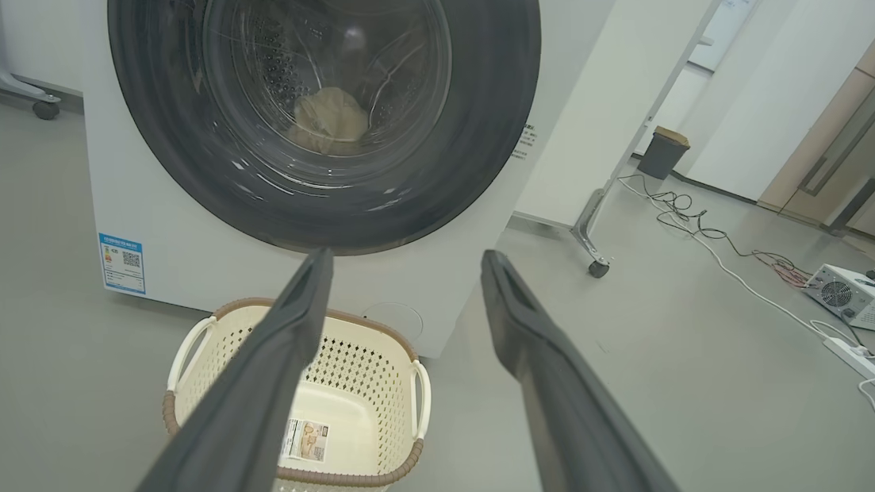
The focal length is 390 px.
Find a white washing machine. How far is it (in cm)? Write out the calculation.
Position in the image: (293, 136)
Opposite edges: (88, 142), (545, 142)
Apparent size = 545 - 88 = 457 px
Physical size ≈ 58.2 cm
Distance = focal length · physical size / apparent size = 390 · 58.2 / 457 = 49.7 cm
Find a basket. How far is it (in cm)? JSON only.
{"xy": [360, 397], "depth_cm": 57.9}
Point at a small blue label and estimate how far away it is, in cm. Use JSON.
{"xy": [120, 251], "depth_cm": 56.6}
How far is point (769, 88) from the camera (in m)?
2.69
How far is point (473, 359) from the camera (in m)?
0.74
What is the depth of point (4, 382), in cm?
46.3
